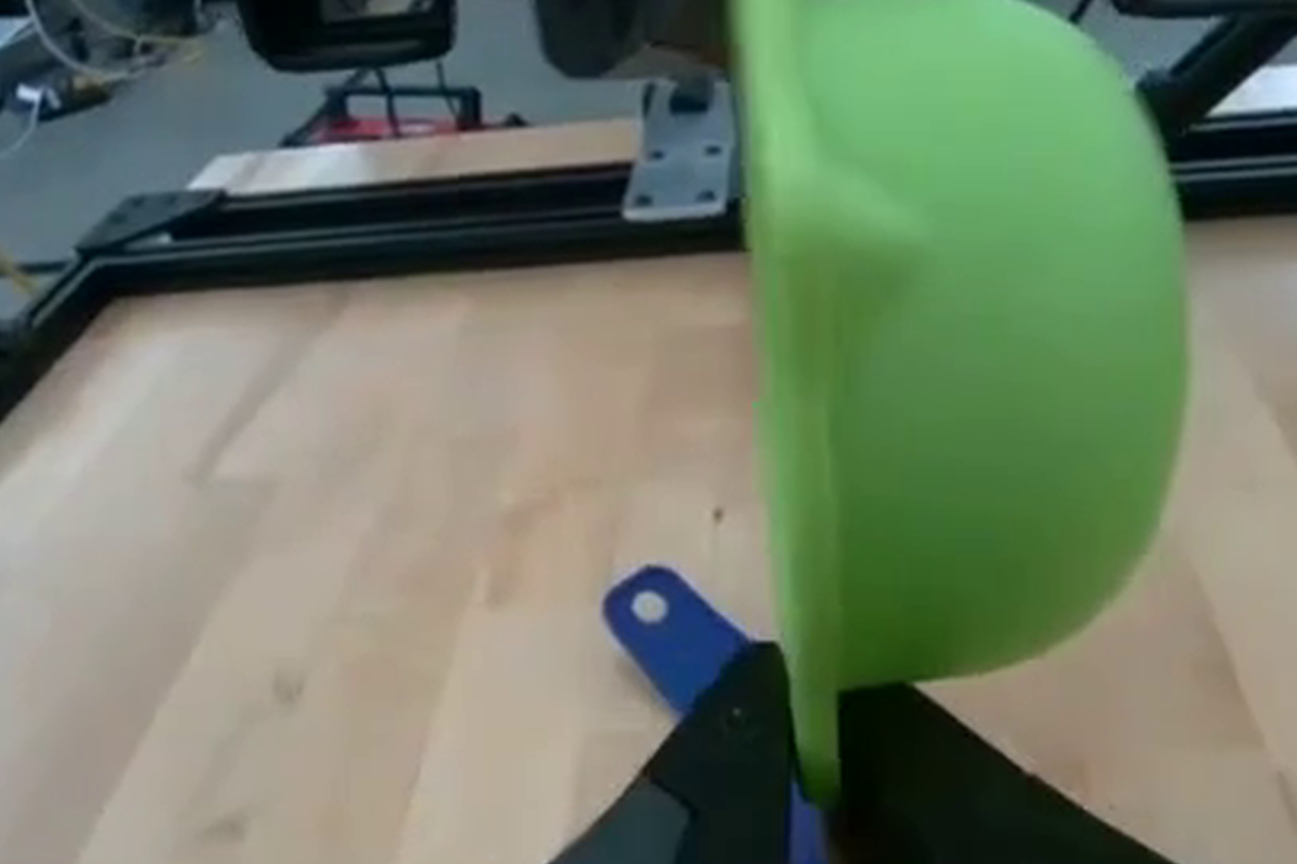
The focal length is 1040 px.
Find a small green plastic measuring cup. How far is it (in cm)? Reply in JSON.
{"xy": [960, 196], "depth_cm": 7.3}
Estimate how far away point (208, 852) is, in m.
0.285
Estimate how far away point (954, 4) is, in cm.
8.2
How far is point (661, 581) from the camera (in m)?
0.325
